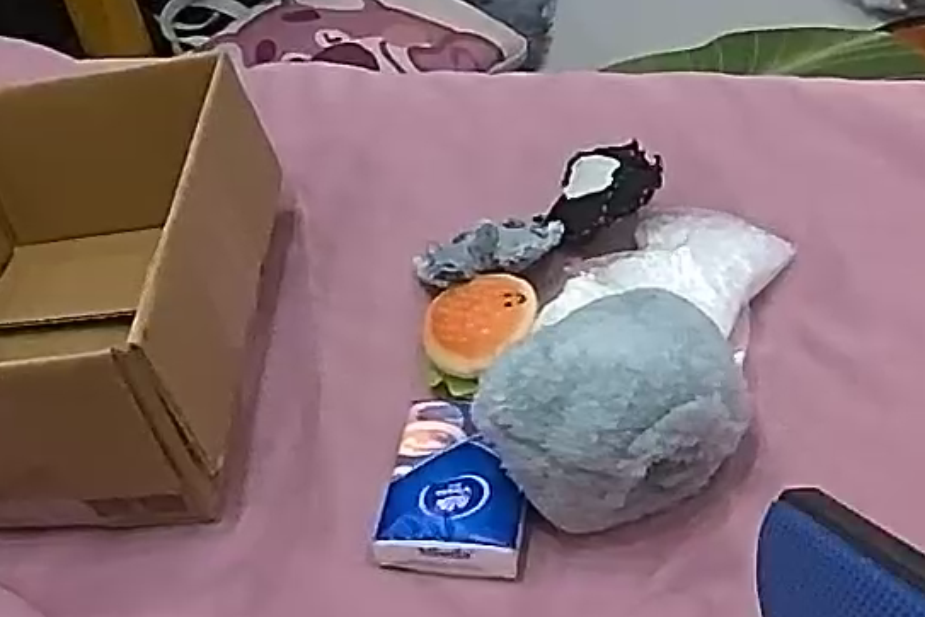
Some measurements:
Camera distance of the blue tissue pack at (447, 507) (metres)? approximately 0.423 metres
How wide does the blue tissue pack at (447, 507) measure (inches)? approximately 1.8 inches
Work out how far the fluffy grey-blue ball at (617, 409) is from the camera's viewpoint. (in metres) approximately 0.383 metres
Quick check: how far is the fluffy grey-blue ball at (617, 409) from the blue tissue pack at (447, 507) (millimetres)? approximately 75 millimetres
